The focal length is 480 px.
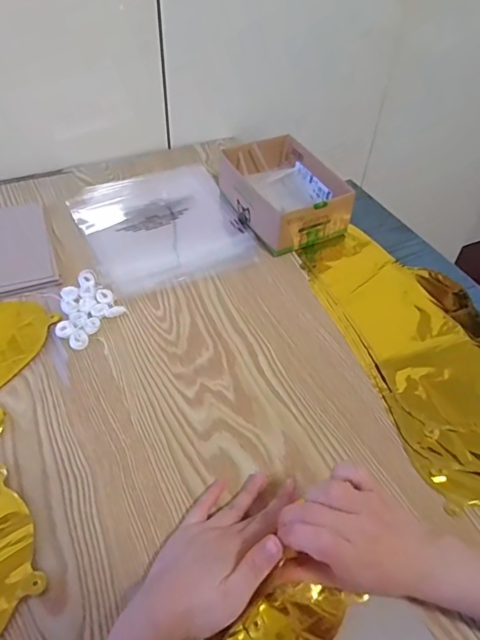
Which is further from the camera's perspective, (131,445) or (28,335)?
(28,335)

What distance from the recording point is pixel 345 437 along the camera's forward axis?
483 mm

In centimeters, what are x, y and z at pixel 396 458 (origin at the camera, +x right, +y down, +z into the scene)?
(15.2, 13.6, 47.0)

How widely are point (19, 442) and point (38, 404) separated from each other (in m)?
0.043

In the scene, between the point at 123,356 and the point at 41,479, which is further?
the point at 123,356

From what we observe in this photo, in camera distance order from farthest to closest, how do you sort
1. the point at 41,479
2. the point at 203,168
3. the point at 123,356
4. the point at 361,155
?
the point at 361,155
the point at 203,168
the point at 123,356
the point at 41,479

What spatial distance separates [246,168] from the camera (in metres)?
0.749

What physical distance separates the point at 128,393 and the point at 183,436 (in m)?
0.080

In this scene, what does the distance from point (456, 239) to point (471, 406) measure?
1.246m

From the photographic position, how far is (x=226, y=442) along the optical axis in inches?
18.64

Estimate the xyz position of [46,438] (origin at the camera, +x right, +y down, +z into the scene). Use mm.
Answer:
(-189, 116, 468)

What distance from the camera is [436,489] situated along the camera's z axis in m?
0.451

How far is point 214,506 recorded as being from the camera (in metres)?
0.427

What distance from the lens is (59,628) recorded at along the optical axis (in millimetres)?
362

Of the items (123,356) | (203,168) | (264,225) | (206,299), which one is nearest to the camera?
(123,356)

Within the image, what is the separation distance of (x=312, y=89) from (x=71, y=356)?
0.873 meters

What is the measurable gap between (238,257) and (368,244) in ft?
0.641

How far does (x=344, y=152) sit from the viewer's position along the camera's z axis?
116.6 centimetres

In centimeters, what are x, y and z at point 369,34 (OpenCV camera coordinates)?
(25.8, -56.8, 95.8)

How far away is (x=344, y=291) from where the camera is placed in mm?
632

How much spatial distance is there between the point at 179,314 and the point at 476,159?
48.20 inches

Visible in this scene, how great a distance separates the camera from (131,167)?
2.741 ft

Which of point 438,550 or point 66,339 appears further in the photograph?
point 66,339
